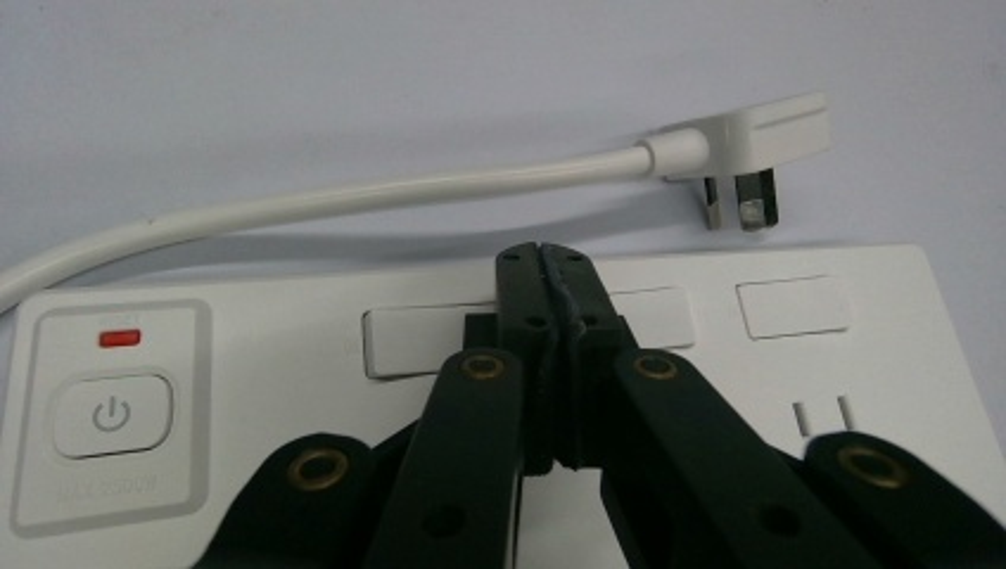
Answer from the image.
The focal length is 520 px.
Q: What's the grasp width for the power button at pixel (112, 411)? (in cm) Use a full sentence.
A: The real width of the power button at pixel (112, 411) is roughly 1.2 centimetres.
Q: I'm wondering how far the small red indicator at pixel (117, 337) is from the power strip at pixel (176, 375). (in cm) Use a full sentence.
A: The vector from the power strip at pixel (176, 375) to the small red indicator at pixel (117, 337) has a length of 1.3 centimetres.
